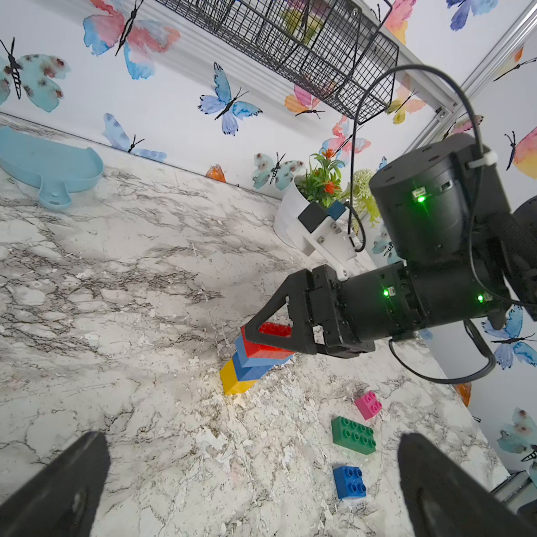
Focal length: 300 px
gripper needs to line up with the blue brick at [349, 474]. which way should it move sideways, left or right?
Right
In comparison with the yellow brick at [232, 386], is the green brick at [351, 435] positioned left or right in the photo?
Right
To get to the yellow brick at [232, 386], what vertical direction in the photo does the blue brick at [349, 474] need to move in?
Up
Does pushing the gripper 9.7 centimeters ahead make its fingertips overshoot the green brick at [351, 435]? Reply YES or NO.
NO
